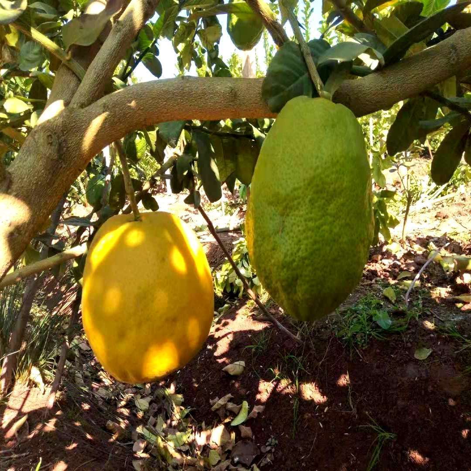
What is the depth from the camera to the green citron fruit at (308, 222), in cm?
54.4
